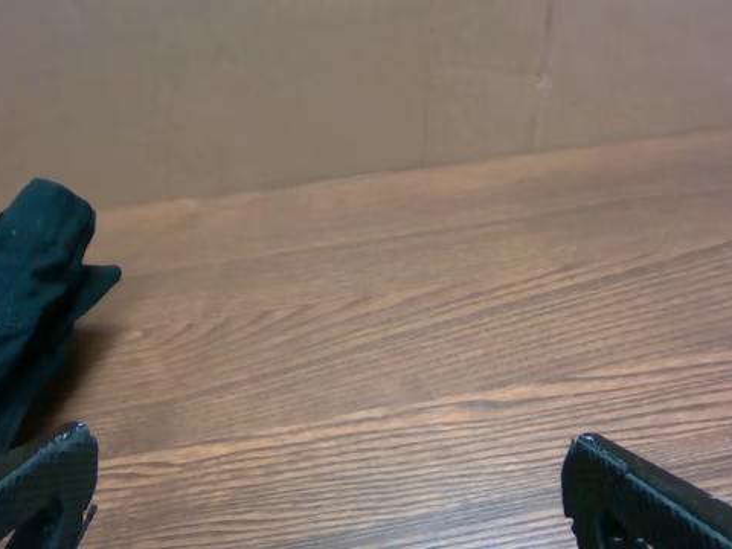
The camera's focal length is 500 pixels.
direct distance the spot at [462, 252]–the spot at [232, 278] (cm): 21.2
the spot at [421, 67] distance from lens (cm): 57.6
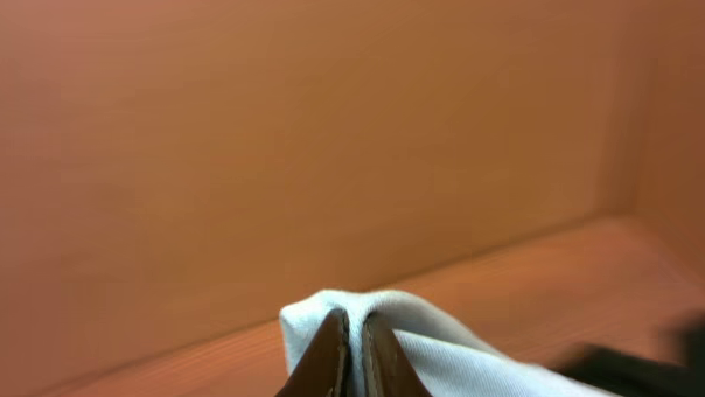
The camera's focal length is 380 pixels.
direct distance the spot at [388, 244]–the spot at [611, 255] (cm): 33.1
the spot at [428, 243] distance from lens (cm): 55.9
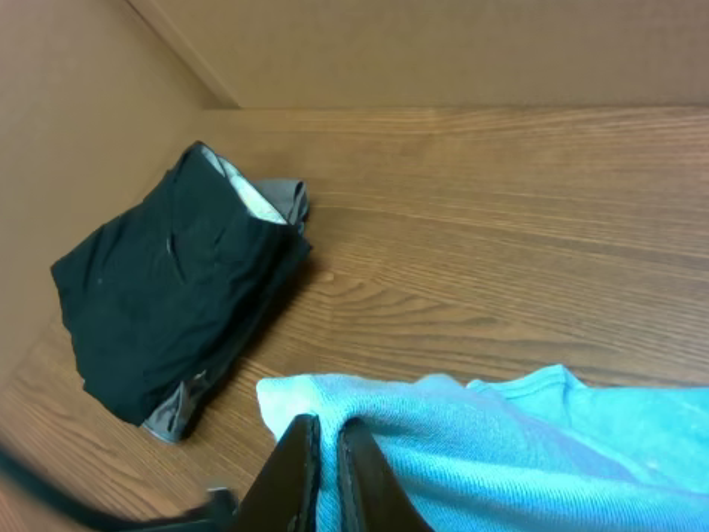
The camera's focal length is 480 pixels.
direct distance the spot at [128, 148]–the spot at [620, 334] (cm): 74.9
the spot at [128, 148] distance from lens (cm): 78.4
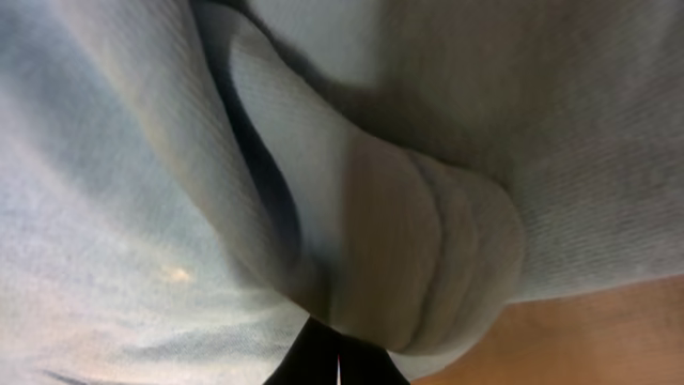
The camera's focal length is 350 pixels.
direct distance the spot at [477, 66]–the spot at [355, 325] (cm): 6.4
the spot at [355, 325] distance from lens (cm): 7.6
